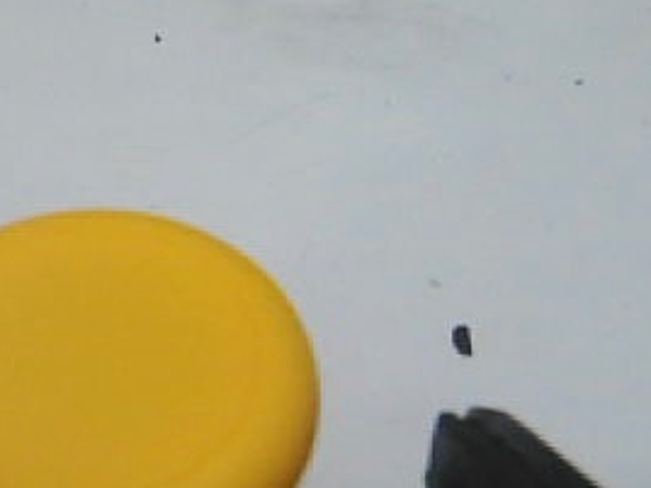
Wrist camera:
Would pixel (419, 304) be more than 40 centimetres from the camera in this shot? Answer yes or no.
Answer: No.
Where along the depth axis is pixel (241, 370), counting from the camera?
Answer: 9.4 centimetres.
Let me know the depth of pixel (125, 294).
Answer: 9.8 centimetres.
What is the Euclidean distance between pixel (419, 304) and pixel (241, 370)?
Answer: 11.2 centimetres.
